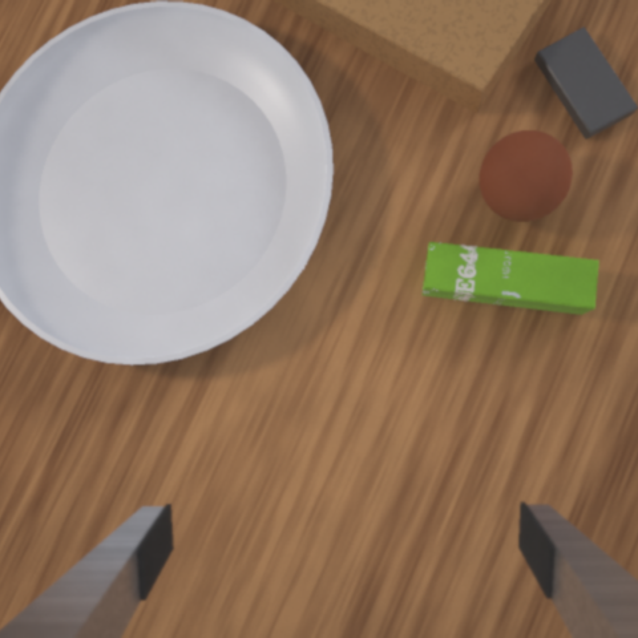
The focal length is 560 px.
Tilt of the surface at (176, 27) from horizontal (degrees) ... 40 deg
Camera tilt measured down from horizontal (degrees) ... 79 deg
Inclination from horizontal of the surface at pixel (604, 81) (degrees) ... 0 deg
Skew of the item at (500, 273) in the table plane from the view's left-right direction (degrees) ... 8 deg
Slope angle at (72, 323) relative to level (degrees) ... 33 deg
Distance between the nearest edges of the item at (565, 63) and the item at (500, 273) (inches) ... 2.7 inches
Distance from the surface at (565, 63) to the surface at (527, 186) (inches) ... 3.5 inches
